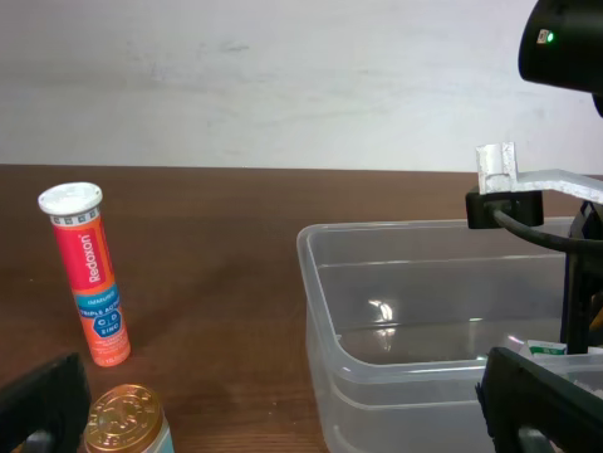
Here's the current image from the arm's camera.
[request] Using clock directions with 12 straight ahead, is the gold-lidded jar nearer 3 o'clock or 9 o'clock for someone behind the camera facing the same way?
[reply] 9 o'clock
[request] Would the gold-lidded jar get closer to the centre if the camera's view shifted left?
[reply] yes
[request] Is a leftward sweep from the image centre the one that risks meeting the container @ (x=68, y=200)?
[reply] yes
